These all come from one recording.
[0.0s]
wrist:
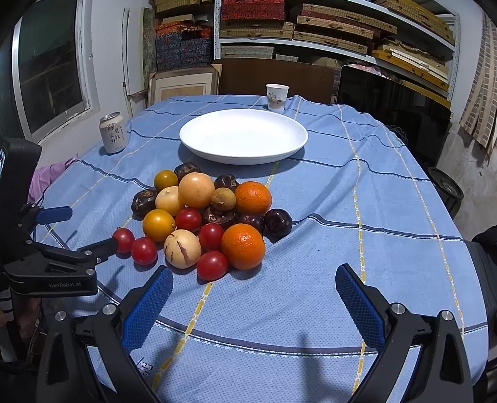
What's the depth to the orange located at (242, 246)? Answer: 17.7 cm
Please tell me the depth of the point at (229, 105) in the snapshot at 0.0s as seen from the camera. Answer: 63.6 cm
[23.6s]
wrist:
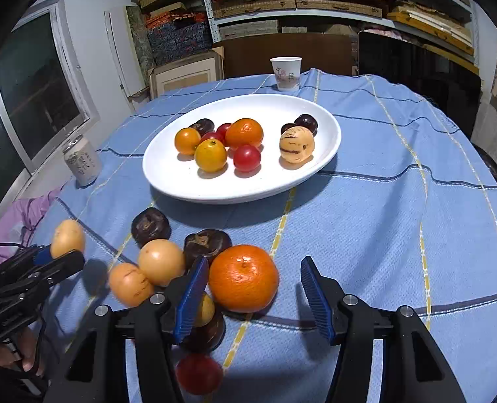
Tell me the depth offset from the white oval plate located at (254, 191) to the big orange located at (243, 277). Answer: -4.8 cm
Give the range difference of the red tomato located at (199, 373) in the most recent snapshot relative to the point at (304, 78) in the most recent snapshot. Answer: -40.0 cm
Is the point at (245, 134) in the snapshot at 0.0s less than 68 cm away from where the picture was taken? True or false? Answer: true
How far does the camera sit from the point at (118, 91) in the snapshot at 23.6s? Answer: 109.6 cm
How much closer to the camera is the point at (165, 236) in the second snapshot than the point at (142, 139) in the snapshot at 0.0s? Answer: 26.2 cm
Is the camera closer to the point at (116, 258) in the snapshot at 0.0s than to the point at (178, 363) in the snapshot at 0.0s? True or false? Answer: false
